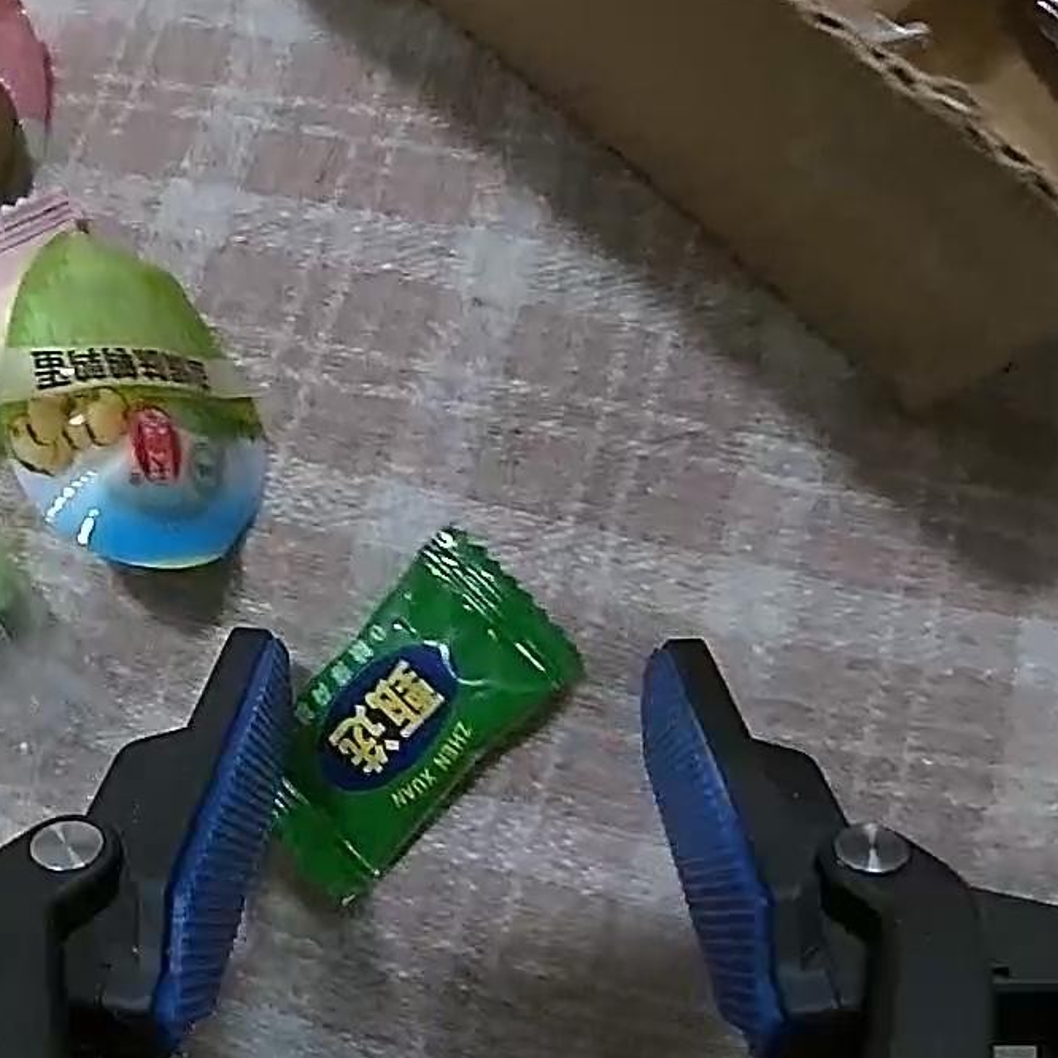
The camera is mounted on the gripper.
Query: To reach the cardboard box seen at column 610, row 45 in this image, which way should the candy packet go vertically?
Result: Up
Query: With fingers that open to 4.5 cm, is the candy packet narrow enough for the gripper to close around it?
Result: Yes
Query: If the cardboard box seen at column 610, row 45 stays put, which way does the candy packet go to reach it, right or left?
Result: Right
